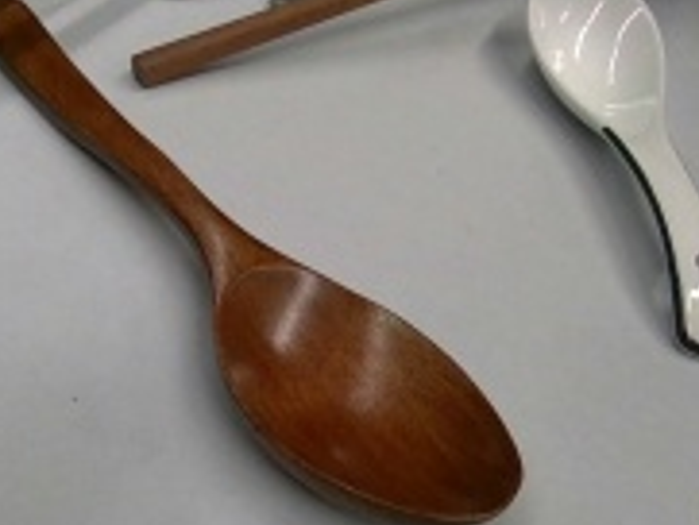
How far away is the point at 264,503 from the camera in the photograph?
0.145 m

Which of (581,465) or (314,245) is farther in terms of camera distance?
(314,245)

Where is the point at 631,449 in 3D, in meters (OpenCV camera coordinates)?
(0.056, 0.038, 0.175)

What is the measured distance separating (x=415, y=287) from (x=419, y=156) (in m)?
0.048

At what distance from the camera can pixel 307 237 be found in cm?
19.5

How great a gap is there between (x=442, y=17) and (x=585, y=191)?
0.275 feet

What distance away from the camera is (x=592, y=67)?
10.11 inches

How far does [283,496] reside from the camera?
0.147 metres

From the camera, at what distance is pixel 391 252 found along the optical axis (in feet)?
0.650

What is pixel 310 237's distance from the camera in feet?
0.639

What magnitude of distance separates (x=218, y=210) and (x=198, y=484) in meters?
0.061

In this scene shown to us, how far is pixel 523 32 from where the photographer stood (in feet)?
0.940

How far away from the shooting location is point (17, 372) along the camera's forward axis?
150mm

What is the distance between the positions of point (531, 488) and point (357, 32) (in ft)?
0.507

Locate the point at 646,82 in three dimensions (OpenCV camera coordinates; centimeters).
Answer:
(8.4, -5.1, 26.1)

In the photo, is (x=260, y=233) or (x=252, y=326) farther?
(x=260, y=233)

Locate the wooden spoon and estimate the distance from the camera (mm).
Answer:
[307, 353], 153 mm

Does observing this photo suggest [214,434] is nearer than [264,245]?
Yes
